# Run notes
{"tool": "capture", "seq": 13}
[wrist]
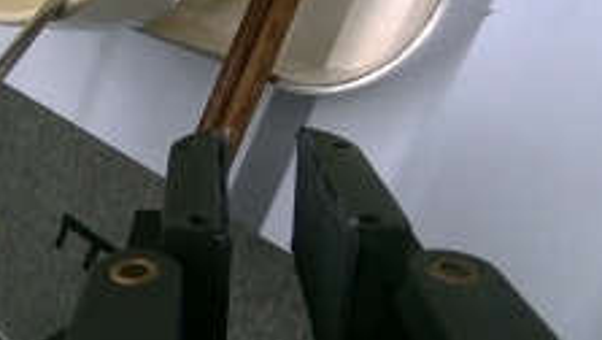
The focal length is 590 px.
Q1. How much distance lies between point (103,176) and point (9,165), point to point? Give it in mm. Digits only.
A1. 252

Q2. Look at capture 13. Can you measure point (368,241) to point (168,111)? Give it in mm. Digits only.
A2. 126

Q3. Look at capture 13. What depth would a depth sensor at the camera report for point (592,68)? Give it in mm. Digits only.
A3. 141

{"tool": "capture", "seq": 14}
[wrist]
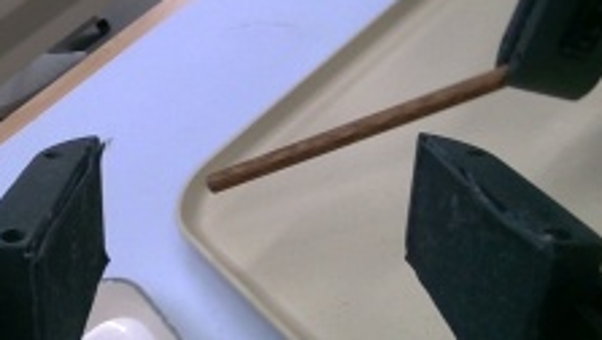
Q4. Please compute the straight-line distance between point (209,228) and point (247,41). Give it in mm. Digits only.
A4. 165

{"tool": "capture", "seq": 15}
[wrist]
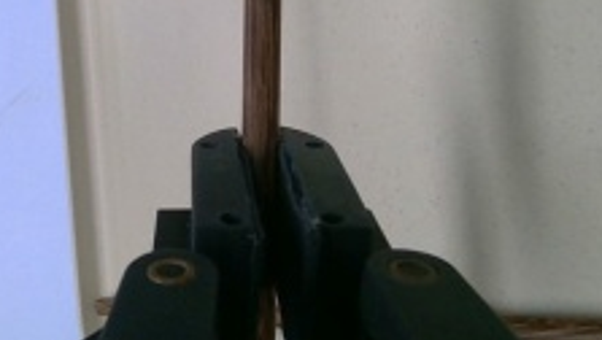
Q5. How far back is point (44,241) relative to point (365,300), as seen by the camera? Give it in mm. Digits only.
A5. 214

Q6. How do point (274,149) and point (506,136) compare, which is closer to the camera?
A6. point (274,149)

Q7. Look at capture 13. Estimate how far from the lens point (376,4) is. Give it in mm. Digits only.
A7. 160

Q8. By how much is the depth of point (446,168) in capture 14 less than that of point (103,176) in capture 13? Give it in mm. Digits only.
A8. 891

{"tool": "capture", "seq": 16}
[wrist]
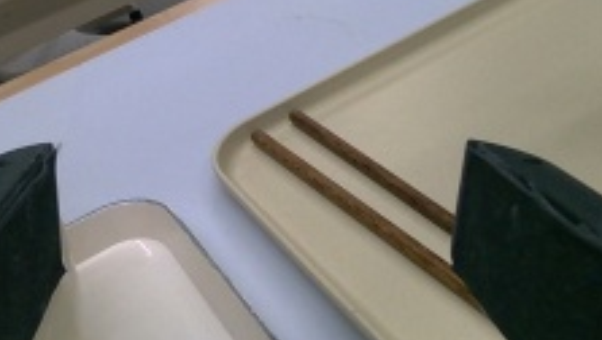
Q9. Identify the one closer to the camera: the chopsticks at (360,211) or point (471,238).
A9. point (471,238)

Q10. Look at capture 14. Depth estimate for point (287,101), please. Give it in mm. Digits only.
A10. 300

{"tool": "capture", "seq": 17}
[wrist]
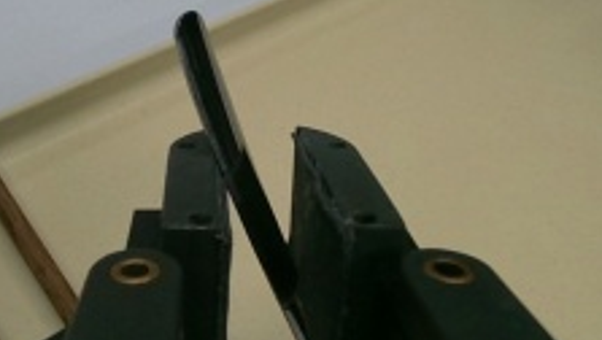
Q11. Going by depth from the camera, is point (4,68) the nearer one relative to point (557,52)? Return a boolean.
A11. true

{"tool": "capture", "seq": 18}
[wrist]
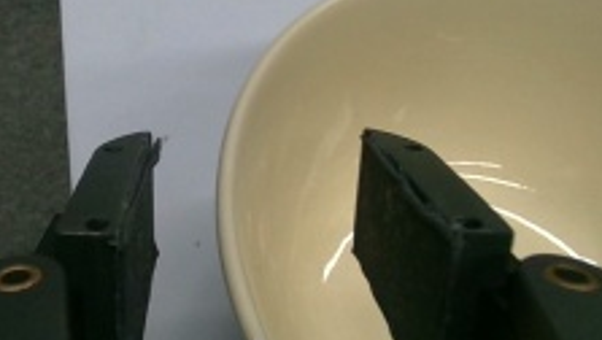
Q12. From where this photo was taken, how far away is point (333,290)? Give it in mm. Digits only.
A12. 156

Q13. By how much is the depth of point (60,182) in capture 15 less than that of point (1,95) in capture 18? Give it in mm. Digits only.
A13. 626

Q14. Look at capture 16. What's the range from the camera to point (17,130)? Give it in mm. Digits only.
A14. 379

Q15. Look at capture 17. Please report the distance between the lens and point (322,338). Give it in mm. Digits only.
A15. 86

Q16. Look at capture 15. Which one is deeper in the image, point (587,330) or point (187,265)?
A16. point (587,330)

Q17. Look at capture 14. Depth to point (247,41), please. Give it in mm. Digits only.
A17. 385

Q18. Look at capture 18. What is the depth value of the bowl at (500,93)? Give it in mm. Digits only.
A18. 150

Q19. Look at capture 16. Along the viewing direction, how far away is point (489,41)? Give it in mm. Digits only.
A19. 340

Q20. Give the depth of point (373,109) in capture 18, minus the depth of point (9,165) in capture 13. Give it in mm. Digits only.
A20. -941

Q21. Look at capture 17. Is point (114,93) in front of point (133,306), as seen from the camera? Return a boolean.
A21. false

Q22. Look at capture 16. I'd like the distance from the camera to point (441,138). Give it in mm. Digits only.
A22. 279

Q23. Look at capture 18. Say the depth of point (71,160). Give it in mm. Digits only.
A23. 166

